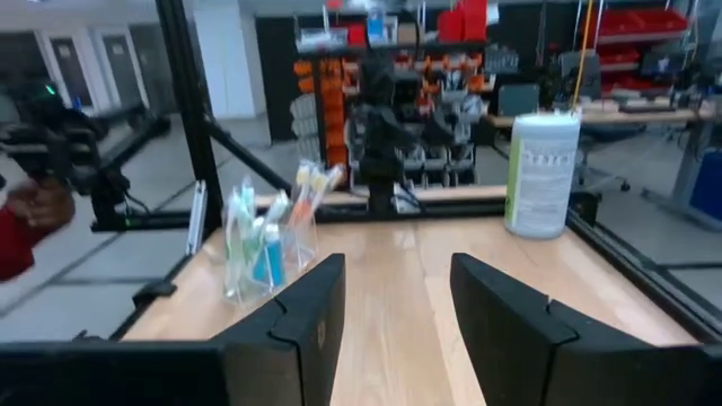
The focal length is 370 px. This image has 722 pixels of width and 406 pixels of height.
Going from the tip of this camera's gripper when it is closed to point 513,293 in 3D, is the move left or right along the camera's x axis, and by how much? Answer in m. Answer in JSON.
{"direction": "right", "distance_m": 0.021}

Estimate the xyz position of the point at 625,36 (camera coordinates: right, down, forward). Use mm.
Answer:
(3010, -1926, 4114)

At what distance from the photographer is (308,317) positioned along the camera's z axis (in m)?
0.066

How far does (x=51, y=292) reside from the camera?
204.0 cm

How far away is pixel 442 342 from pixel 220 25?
537.2 centimetres

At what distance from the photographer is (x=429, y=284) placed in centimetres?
55.9

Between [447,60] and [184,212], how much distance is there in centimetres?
181.7

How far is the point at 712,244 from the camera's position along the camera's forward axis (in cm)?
217.1

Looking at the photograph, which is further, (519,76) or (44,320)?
(519,76)

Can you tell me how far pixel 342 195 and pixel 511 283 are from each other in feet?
2.660

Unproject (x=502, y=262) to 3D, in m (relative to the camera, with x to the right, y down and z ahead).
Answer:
(0.233, 0.096, 0.605)

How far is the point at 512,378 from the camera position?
0.232 ft

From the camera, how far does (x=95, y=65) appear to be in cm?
488.1

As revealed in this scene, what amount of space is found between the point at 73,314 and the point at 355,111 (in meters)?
2.091

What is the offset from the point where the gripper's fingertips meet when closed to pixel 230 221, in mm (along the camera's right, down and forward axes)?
(-180, 3, 357)

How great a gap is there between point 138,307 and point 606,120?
244.6 cm

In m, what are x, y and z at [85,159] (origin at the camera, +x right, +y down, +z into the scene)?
(-0.547, -0.089, 0.708)

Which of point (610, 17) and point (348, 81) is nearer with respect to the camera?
point (348, 81)

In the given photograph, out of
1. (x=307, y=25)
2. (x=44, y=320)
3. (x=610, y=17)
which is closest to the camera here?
(x=44, y=320)

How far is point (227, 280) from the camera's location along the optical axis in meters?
0.536

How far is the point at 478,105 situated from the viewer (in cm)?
221.5

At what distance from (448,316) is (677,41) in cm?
541.5

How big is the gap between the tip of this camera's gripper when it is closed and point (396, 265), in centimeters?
51.2

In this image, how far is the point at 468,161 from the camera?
7.704 ft

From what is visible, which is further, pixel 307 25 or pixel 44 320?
pixel 307 25

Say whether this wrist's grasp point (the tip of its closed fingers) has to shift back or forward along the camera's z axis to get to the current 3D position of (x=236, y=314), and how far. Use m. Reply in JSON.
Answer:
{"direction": "forward", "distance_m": 0.408}

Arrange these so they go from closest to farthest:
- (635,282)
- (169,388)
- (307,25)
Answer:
1. (169,388)
2. (635,282)
3. (307,25)
